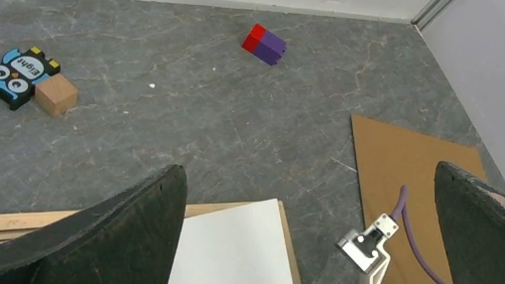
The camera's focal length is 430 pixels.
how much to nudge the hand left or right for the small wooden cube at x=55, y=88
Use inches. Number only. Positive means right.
-10.9
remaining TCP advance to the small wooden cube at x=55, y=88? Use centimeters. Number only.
24.0
